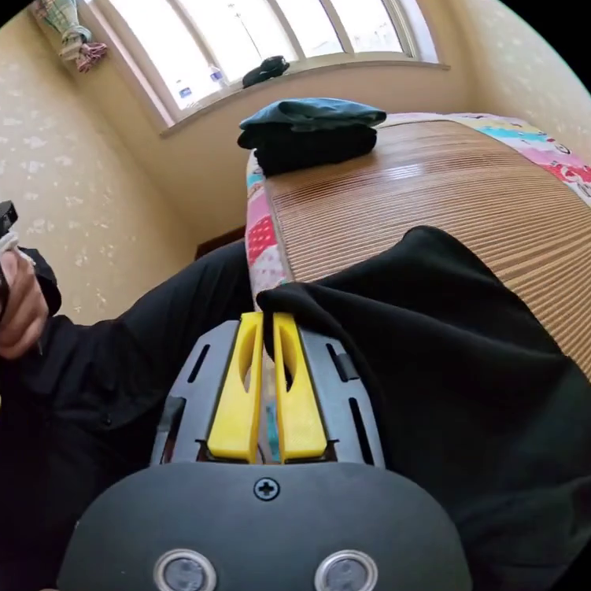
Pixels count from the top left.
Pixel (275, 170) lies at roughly 51.5cm from the camera.
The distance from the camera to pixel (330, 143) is 45.1cm.
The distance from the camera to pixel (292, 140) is 45.3cm.
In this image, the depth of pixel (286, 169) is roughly 51.0cm.
